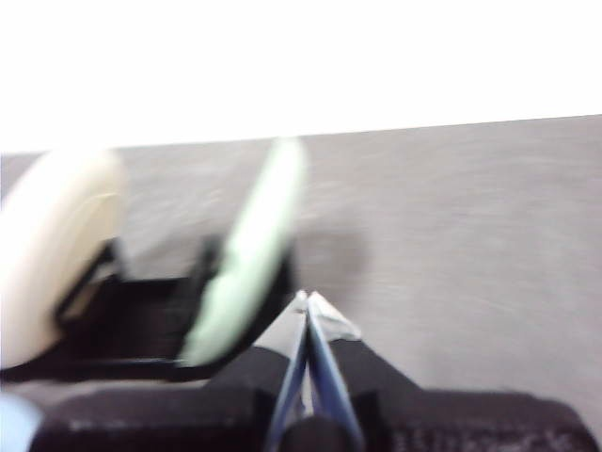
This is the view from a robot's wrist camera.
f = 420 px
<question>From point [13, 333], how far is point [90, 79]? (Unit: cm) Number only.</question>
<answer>61.8</answer>
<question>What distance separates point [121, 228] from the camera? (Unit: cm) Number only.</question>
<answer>58.4</answer>
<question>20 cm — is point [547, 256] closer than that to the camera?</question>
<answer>No</answer>
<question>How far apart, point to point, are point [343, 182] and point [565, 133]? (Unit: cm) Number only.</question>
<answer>36.2</answer>
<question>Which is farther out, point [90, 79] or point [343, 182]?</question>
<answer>point [90, 79]</answer>
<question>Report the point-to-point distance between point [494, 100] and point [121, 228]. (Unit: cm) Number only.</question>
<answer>62.2</answer>
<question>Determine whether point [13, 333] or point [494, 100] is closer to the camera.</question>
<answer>point [13, 333]</answer>
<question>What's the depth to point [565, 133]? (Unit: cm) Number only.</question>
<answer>66.5</answer>
